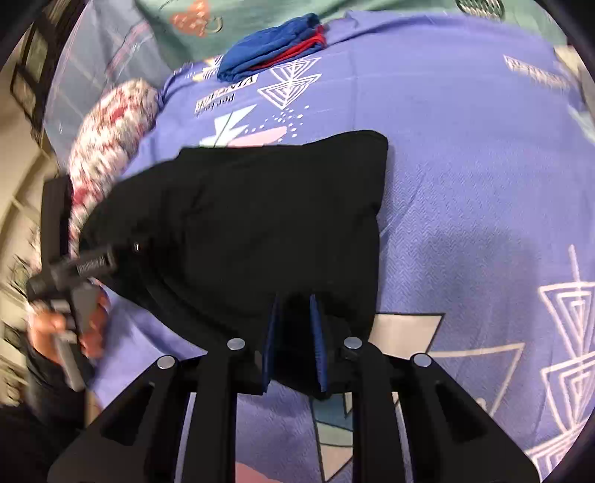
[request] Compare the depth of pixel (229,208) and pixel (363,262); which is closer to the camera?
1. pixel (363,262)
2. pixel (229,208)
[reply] 1.
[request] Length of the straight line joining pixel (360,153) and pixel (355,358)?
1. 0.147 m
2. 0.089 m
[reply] 1.
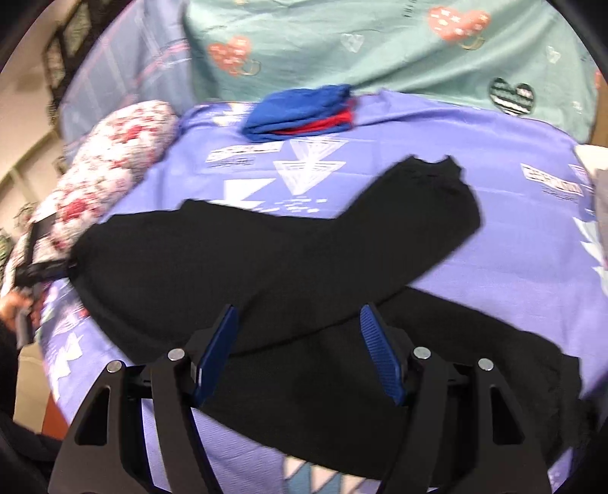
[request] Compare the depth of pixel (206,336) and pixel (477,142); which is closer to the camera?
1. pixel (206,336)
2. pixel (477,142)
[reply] 1.
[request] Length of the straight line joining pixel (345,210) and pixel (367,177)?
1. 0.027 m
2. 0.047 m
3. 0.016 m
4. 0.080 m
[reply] 4.
